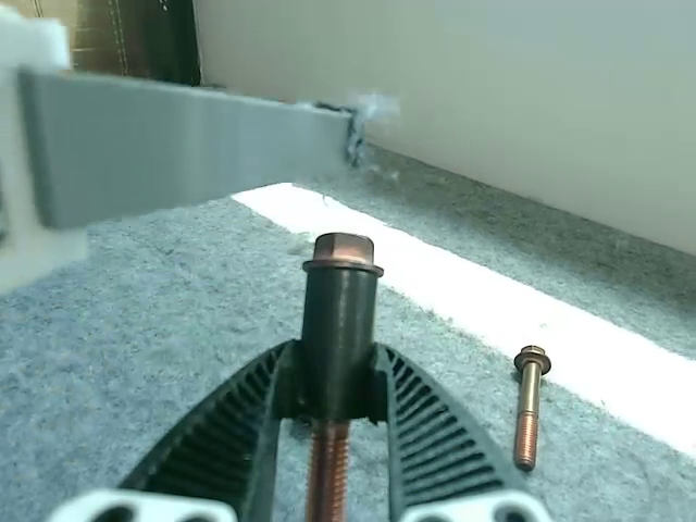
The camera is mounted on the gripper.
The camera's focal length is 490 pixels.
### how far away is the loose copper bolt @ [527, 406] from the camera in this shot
The depth is 10 inches.

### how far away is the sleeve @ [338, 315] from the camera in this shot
The depth is 5 inches.

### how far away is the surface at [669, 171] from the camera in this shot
The depth is 16 inches.

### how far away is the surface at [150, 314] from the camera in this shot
The depth is 12 inches.

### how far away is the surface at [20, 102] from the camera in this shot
The depth is 3 inches.

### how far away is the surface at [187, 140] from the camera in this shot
The depth is 4 inches.

